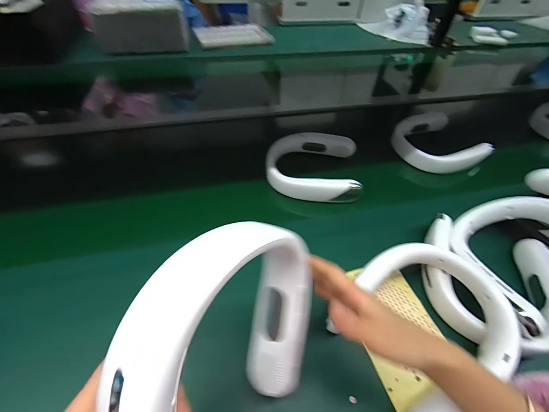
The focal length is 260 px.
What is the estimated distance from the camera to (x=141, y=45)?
3.364 ft

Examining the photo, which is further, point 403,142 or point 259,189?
point 403,142

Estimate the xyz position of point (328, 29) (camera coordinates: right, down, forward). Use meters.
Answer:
(0.305, -0.983, 1.462)

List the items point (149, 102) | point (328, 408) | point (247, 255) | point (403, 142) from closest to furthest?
point (247, 255), point (328, 408), point (403, 142), point (149, 102)

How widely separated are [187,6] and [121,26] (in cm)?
65.1

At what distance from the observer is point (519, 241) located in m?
0.457

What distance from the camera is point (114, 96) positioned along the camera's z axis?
4.662 feet

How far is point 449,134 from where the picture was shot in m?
1.723

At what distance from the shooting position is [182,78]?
116.2 cm

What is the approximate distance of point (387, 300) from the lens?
0.405 meters

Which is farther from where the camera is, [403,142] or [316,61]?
[316,61]

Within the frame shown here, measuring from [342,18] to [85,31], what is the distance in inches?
52.30

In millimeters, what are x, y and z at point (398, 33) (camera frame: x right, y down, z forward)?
(607, -844, 1284)

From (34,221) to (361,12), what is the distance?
5.585 feet

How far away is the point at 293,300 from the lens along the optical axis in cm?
26.2

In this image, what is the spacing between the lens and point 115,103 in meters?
1.439

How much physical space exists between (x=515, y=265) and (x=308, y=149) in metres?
0.452

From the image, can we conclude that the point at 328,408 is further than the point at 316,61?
No

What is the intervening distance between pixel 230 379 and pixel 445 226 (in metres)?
0.414

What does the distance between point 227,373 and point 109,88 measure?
5.136ft

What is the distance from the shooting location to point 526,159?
0.795 meters

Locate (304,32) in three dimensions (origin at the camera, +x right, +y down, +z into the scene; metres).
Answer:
(0.171, -0.970, 1.467)

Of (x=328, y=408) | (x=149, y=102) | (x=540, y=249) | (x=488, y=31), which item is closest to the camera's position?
(x=328, y=408)
